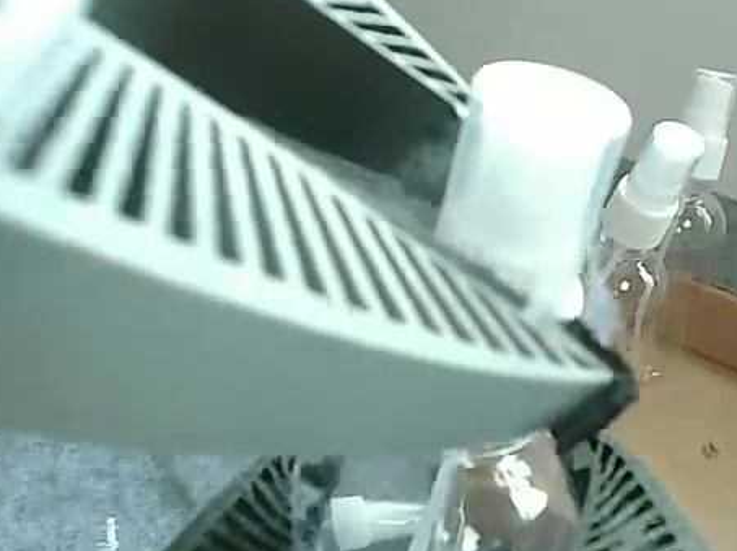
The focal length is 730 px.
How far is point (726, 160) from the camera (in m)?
0.489
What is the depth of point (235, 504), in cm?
9.0
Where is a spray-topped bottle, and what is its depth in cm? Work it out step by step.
Pixel: (693, 238)
Opposite edges: (687, 273), (721, 72)
Apparent size = √((721 - 687)² + (273 - 72)²) = 204 px
Real size ≈ 8.2 cm
Depth = focal length × real size / apparent size = 730 × 8.2 / 204 = 29.3 cm
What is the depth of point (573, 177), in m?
0.080
